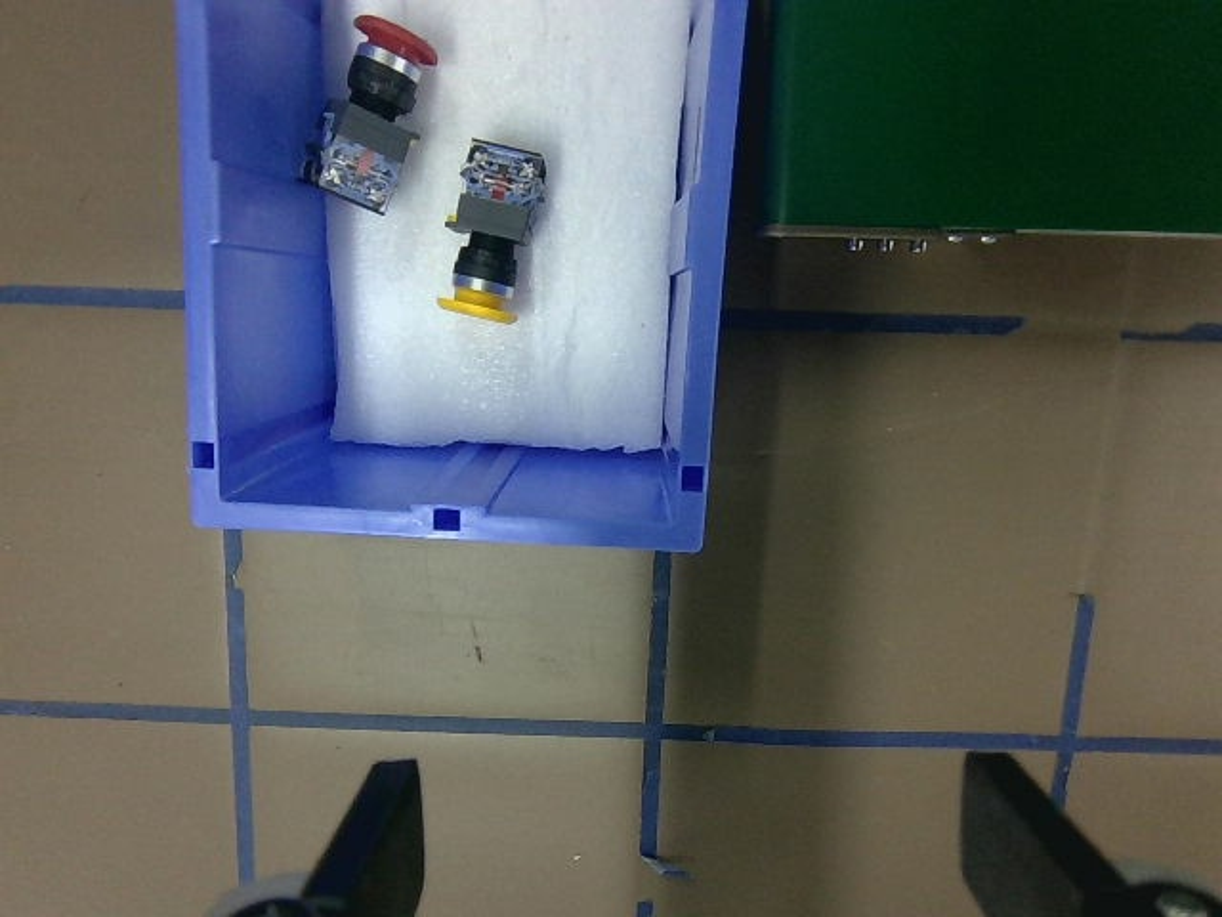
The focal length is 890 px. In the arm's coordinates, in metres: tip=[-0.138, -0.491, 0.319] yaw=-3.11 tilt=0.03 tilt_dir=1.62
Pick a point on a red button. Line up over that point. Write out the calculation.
Red button: at (384, 33)
Going straight down, the gripper lands at: (651, 537)
Error right in the picture ≈ -0.108 m
Error up in the picture ≈ 0.206 m
Picture right, in the arm's axes = (cos(yaw), sin(yaw)) = (cos(-3.11), sin(-3.11)) = (-1.000, -0.032)
Picture up, in the arm's axes = (-sin(yaw), cos(yaw)) = (0.032, -1.000)
Move = error right · picture right + error up · picture up = -0.108 · (-1.000, -0.032) + 0.206 · (0.032, -1.000) = (0.115, -0.203) m
Target = tip + move = (-0.138, -0.491) + (0.115, -0.203) = (-0.023, -0.694) m
Length of the move = √(0.115² + (-0.203)²) = 0.233 m
Lined up before moving (within 0.02 m)? 0.233 ≥ 0.02, so no
